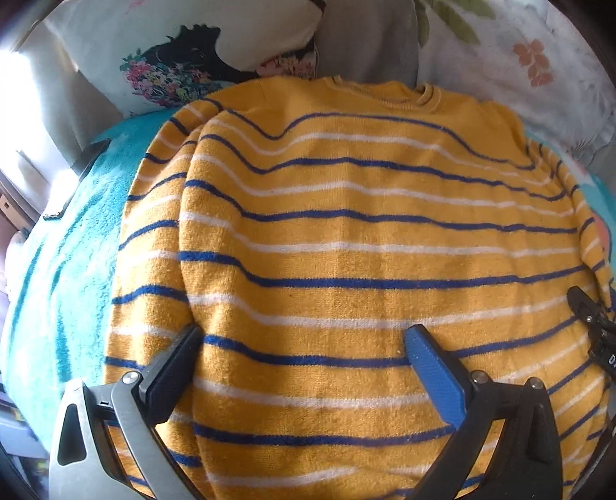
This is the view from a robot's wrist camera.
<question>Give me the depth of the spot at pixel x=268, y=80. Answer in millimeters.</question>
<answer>About 207 mm from the camera.</answer>
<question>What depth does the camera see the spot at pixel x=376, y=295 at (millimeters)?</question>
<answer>It's about 111 mm away.</answer>
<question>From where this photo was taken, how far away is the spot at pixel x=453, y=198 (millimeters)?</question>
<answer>Roughly 135 mm.</answer>
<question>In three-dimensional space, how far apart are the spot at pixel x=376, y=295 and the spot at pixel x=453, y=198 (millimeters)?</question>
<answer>Roughly 91 mm in a straight line.</answer>
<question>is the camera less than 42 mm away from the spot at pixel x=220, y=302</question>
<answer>No.</answer>
